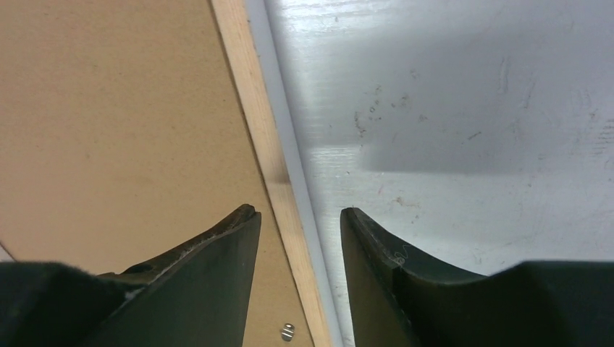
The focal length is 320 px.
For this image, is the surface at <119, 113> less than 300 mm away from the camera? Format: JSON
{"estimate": true}

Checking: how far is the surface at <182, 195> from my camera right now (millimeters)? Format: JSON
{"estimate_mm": 196}

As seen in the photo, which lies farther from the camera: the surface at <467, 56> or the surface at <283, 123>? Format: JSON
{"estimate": "surface at <283, 123>"}

